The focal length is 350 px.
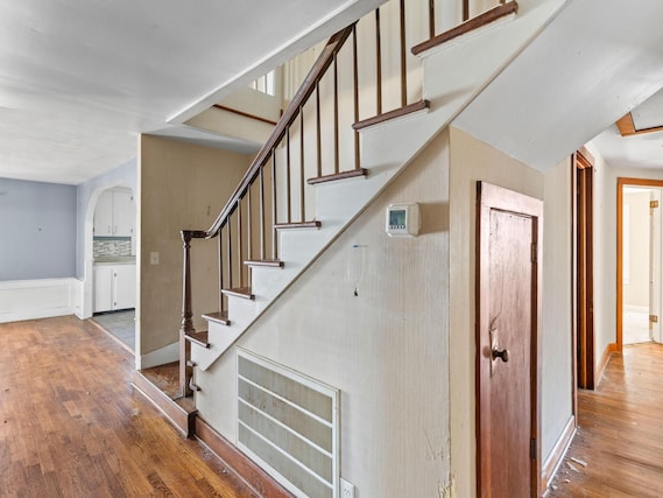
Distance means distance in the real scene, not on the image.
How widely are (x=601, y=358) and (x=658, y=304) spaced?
171 cm

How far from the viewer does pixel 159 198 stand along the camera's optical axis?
3.37 meters

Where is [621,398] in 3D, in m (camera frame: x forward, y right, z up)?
(3.00, 2.50, -1.29)

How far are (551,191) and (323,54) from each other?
5.24 feet

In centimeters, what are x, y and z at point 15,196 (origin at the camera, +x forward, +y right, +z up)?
(571, -517, 86)

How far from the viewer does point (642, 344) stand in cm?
445

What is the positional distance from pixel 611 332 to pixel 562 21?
14.4 ft

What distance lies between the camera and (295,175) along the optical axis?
11.3ft

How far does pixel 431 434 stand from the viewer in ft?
3.84

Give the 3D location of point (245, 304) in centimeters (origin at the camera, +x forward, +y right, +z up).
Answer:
(198, -49, -32)

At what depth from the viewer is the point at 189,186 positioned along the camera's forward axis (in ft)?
11.7

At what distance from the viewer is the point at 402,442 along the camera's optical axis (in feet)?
4.13

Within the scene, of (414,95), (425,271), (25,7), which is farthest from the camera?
(414,95)

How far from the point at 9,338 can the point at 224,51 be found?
5.37 metres

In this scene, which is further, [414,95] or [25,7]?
[414,95]

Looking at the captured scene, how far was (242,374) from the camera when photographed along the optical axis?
205 cm

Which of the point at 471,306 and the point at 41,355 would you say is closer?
the point at 471,306

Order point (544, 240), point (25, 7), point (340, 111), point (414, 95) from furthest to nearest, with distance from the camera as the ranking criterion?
point (340, 111)
point (414, 95)
point (544, 240)
point (25, 7)

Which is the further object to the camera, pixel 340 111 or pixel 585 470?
pixel 340 111

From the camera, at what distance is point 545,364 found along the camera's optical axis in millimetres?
2035

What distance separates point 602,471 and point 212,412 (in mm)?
2448

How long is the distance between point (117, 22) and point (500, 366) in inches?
89.6

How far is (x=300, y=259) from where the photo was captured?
1629 mm
